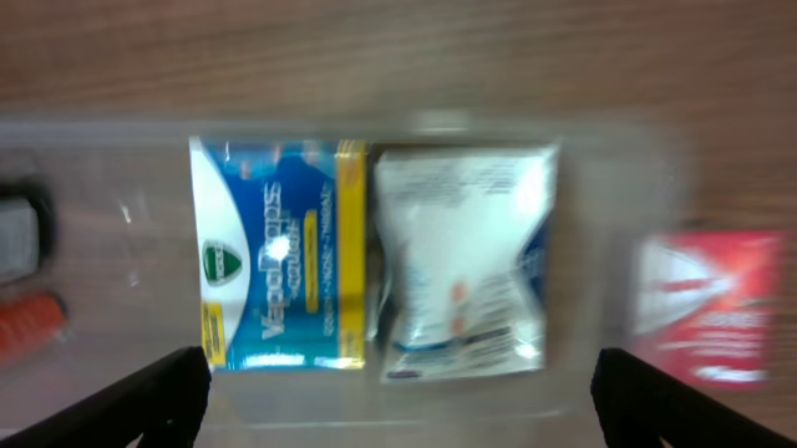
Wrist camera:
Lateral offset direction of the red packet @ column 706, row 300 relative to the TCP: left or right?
Right

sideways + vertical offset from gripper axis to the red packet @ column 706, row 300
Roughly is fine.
Right: 161 mm, down: 51 mm

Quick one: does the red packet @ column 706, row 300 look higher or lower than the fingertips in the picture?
Higher

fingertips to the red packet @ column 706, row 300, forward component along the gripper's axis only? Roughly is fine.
~101 mm

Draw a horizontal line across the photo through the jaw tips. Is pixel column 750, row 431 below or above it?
Below

